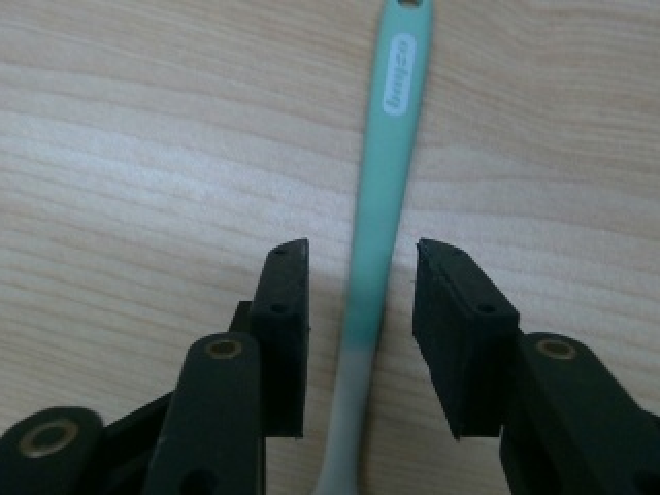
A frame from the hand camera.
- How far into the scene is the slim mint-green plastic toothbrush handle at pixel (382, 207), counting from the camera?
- 12.7 centimeters
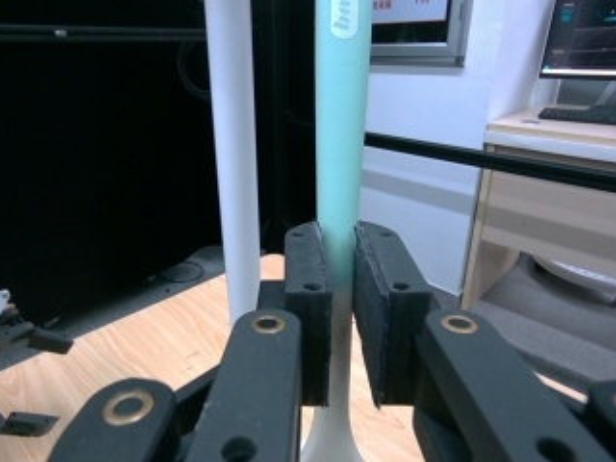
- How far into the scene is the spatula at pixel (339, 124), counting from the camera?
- 9.0 centimeters
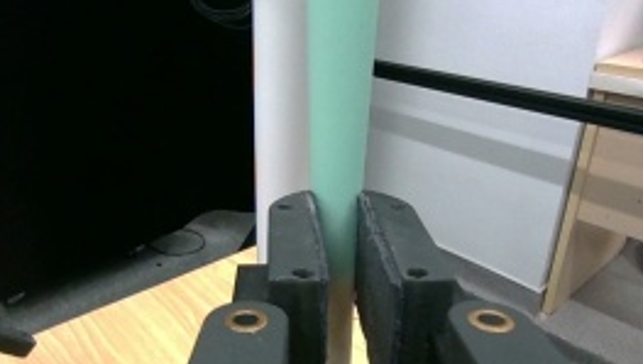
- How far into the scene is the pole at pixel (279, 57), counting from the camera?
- 14.6 centimeters
